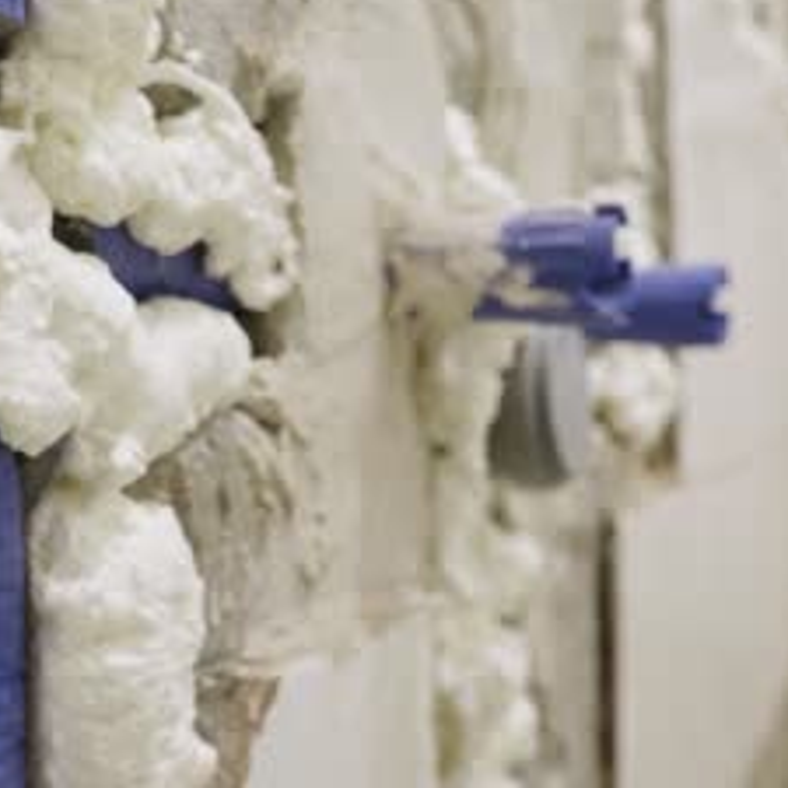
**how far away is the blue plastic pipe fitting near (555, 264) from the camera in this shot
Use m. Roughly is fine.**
0.87 meters.

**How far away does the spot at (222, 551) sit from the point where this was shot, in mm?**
770 millimeters from the camera.

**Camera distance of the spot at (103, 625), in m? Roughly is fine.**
0.68 meters or so.

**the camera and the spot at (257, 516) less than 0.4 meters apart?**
no

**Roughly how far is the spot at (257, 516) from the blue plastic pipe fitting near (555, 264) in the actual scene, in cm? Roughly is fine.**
About 18 centimeters, straight-line.

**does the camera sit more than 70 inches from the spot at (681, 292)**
no

